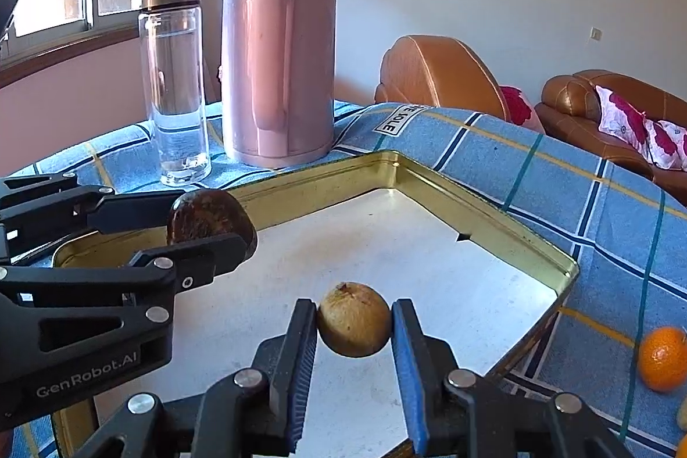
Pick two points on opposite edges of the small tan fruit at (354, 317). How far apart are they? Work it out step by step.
Actual size: about 2.4 cm
Edge pixels: (354, 282), (354, 357)
Size in pixels = 357 - 282 = 75 px
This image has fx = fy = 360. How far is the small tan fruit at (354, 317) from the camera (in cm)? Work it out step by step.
Distance from the camera = focal length * actual size / size in pixels = 360 * 2.4 / 75 = 11.5 cm
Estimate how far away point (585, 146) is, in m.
1.711
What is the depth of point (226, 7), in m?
0.309
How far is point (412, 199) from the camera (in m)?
0.313
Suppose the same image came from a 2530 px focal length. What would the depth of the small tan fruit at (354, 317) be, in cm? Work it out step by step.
Distance from the camera = focal length * actual size / size in pixels = 2530 * 2.4 / 75 = 81.0 cm
